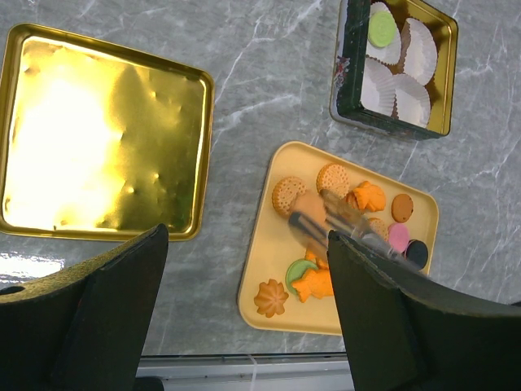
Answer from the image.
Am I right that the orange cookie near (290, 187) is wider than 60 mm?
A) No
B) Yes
A

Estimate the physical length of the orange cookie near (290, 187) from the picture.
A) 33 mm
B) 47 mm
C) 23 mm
B

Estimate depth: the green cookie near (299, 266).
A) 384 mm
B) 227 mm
A

